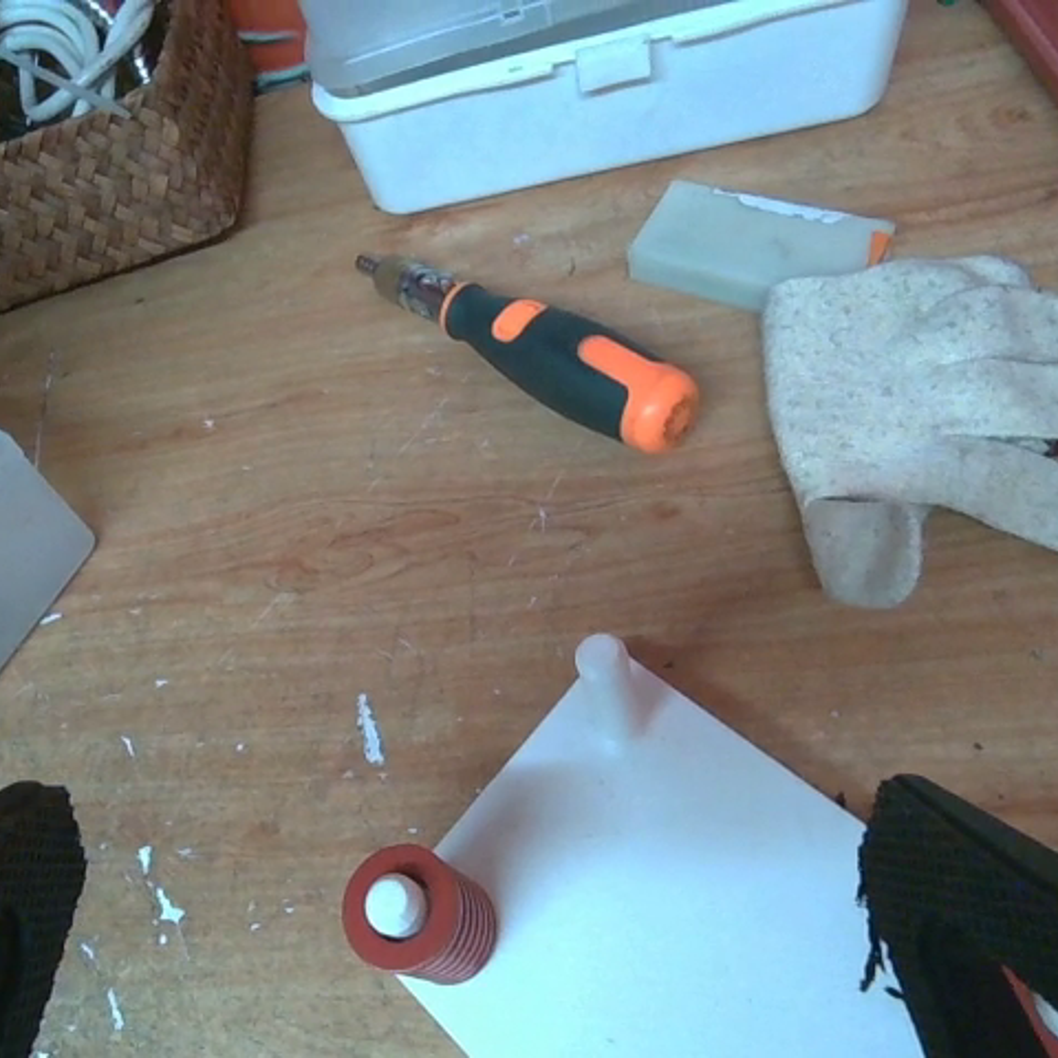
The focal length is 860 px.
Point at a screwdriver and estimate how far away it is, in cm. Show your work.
Pixel: (574, 364)
Edge pixels: (507, 377), (544, 304)
Size in pixels = √((544 − 507)² + (377 − 304)²) = 82 px
Actual size ≈ 3.2 cm
Depth = focal length × actual size / size in pixels = 860 × 3.2 / 82 = 33.6 cm
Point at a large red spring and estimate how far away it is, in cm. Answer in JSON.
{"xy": [448, 946], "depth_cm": 20.4}
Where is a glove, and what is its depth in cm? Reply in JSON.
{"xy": [922, 386], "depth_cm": 30.0}
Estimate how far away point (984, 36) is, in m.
0.409
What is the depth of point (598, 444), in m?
0.344
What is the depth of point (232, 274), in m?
0.451
